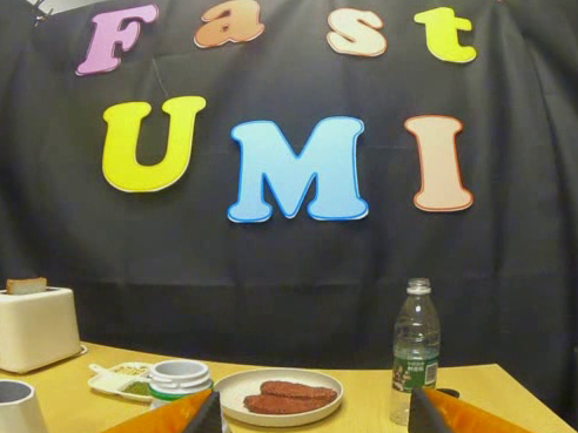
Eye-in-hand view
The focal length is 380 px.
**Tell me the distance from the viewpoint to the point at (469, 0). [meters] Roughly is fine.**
0.98m.

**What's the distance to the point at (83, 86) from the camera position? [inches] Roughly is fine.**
40in.

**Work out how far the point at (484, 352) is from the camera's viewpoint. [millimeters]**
798mm.

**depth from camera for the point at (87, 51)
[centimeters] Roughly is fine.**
104cm.

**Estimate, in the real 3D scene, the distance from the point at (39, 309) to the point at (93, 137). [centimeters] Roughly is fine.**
59cm.

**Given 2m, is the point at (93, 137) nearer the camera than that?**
Yes.

